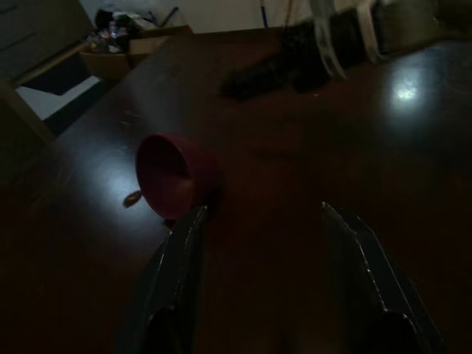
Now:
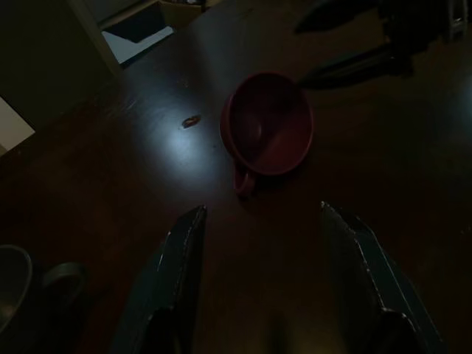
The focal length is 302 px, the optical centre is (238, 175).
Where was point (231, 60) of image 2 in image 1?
[156, 125]
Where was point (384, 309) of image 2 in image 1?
on the gripper
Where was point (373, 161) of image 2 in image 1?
[302, 221]
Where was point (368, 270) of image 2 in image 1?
on the gripper
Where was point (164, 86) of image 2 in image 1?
[89, 161]
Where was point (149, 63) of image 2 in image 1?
[71, 135]
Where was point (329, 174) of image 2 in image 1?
[264, 242]
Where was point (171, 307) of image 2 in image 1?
on the gripper
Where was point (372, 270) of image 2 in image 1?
on the gripper
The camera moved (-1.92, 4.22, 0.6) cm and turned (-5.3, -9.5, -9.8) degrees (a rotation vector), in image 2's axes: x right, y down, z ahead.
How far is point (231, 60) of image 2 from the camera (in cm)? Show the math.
Same point in image 1: (156, 125)
Lens distortion: small
Corrected for the turn = (156, 125) rotated by (5.3, 9.5, 9.8) degrees = (218, 89)
Disparity in y = 89 - 60 = 29 px
Pixels from centre = 89 - 175 = -86 px
Depth = (focal length * move down - pixels from centre * move ahead) / disparity = (302 * 4.22 - (-86) * 0.6) / 29 = (1274.44 - (-51.6)) / 29 = 1326.04 / 29 = 45.7 cm
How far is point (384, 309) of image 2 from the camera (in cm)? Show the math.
Same point in image 1: it moves with the camera, so can't triangulate
Estimated depth ~ 6.6 cm
